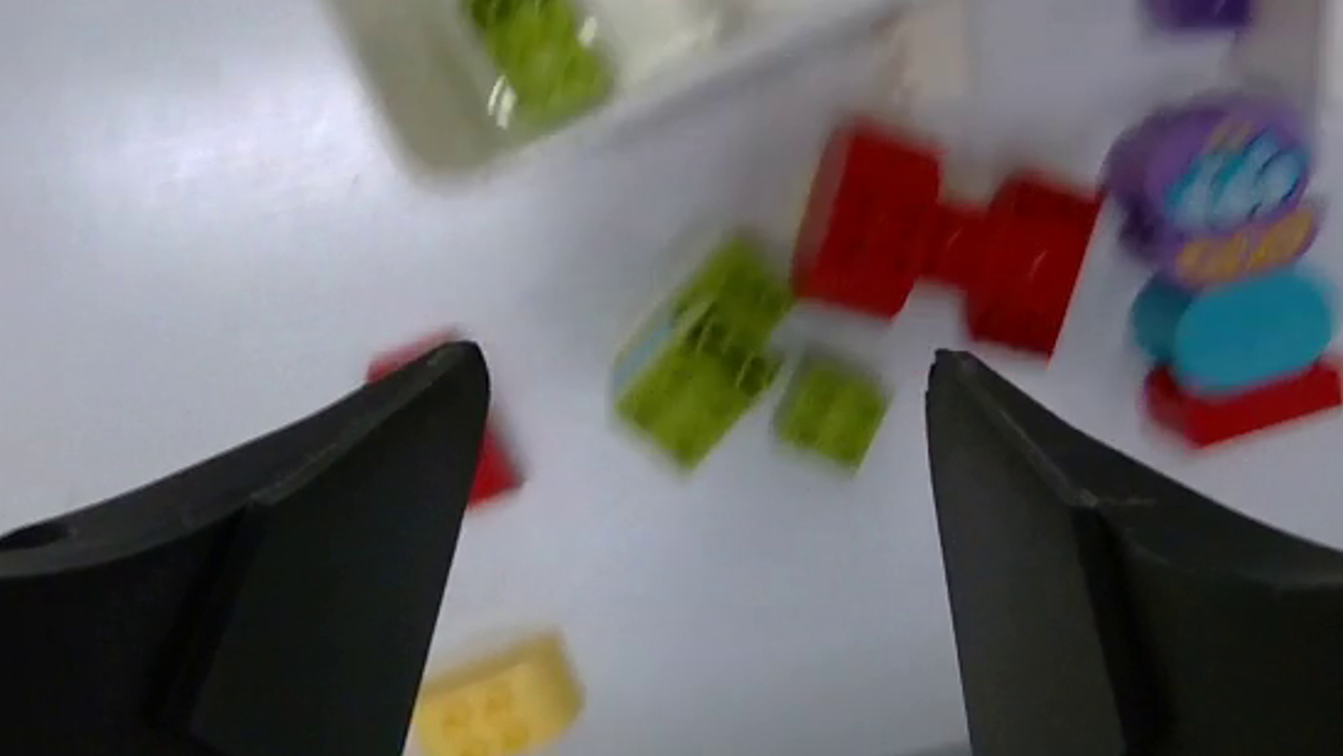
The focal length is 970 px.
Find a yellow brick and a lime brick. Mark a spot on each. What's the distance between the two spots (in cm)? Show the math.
Yellow brick: at (499, 708), depth ≈ 34.2 cm
Lime brick: at (833, 411), depth ≈ 33.9 cm
Gap across the image ≈ 16.0 cm
Depth gap = 34.2 − 33.9 = 0.3 cm
Distance = √(gap across the image² + depth gap²) = √(16.0² + 0.3²) = 16.0 cm
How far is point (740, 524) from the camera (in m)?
0.360
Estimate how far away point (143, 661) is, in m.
0.067
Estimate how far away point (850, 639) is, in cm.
37.3
